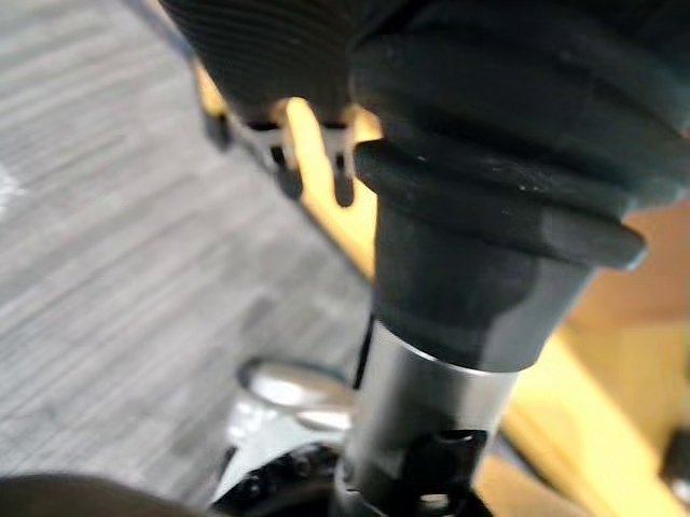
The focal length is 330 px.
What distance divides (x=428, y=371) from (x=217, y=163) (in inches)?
25.95

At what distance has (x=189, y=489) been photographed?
1.613ft

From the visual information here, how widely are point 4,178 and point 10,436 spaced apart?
40.2 centimetres

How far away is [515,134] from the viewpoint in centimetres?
6.7

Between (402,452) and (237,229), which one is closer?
(402,452)

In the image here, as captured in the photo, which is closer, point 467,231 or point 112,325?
point 467,231

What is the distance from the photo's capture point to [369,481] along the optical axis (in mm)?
124

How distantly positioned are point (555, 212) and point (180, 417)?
59.5 centimetres

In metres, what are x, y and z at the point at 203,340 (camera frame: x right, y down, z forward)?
(-0.254, 0.121, 0.552)

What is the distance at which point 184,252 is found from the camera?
0.580 meters

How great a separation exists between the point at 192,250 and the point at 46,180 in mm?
258

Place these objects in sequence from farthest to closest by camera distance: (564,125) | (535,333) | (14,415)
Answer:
(14,415) > (535,333) > (564,125)

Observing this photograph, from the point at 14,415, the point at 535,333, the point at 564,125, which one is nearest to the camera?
the point at 564,125

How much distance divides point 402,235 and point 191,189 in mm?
630

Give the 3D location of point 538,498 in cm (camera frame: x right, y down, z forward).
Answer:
(7.7, 9.5, 13.6)

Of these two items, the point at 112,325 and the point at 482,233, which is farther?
the point at 112,325

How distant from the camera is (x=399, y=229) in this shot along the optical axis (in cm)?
8.8

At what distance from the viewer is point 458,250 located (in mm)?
83

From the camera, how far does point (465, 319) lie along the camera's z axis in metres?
0.091

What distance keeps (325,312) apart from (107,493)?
54.3cm

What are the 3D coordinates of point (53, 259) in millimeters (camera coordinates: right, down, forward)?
(-477, -17, 519)

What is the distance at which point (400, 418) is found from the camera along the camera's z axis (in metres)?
0.108

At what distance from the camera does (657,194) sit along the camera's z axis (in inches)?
2.90
